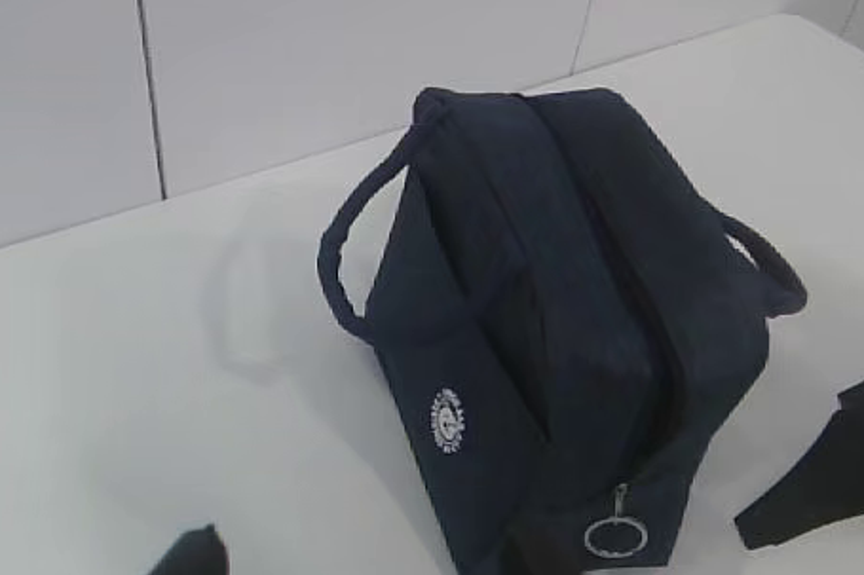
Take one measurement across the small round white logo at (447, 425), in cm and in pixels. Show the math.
Physical size ≈ 3.6 cm
Endpoints: (447, 389), (447, 454)
Size in the image = 454 − 389 = 65 px
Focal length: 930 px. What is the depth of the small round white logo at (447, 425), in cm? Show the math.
Depth = focal length × physical size / size in the image = 930 × 3.6 / 65 = 51.5 cm
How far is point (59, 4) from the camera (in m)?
0.56
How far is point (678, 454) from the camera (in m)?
0.41
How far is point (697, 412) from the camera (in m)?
0.38
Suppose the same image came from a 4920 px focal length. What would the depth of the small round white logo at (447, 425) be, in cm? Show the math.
Depth = focal length × physical size / size in the image = 4920 × 3.6 / 65 = 272.5 cm
